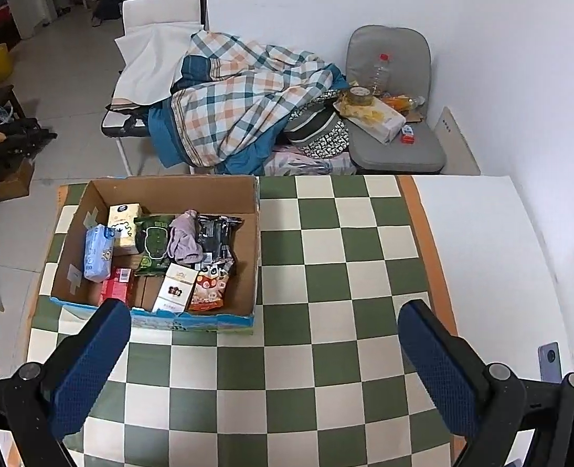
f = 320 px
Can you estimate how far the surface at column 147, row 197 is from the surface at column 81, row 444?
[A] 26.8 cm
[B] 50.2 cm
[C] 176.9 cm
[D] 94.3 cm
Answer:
B
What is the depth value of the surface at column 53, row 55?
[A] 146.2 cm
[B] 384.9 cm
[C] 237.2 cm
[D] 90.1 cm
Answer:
C
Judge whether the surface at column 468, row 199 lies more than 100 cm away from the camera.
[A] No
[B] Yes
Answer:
A
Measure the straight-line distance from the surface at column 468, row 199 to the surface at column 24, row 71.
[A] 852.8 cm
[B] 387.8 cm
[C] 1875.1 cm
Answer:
B
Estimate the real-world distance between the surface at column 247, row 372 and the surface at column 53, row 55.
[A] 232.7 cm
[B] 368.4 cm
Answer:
B
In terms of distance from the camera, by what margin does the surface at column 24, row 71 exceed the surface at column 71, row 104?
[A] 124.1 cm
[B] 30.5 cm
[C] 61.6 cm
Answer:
B
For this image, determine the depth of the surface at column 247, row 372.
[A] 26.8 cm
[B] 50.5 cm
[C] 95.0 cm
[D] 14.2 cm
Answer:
B
